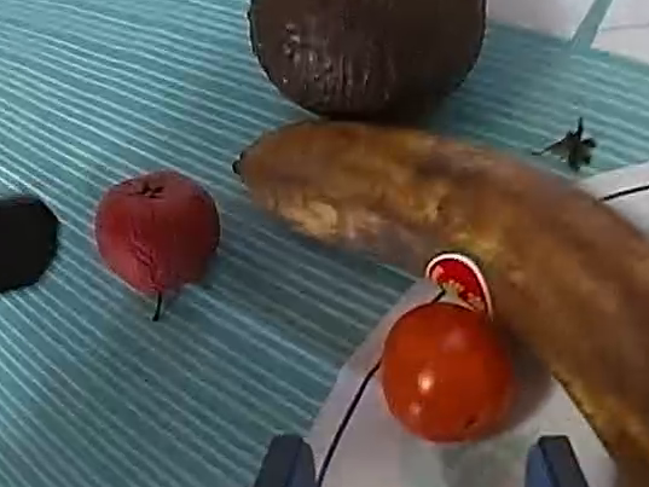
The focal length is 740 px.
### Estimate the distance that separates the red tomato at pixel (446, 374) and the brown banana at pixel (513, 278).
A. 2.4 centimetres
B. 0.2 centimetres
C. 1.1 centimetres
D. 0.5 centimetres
A. 2.4 centimetres

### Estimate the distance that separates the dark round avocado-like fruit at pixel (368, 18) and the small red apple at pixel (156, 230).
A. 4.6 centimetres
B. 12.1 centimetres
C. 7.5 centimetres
C. 7.5 centimetres

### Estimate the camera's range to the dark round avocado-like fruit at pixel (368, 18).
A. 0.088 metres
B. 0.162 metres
B. 0.162 metres

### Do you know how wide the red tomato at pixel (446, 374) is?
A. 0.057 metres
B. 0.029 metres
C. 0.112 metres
B. 0.029 metres

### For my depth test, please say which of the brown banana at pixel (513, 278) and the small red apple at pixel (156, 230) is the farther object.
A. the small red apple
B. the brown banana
A. the small red apple

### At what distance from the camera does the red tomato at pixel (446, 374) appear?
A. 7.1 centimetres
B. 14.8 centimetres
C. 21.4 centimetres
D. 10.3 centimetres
B. 14.8 centimetres

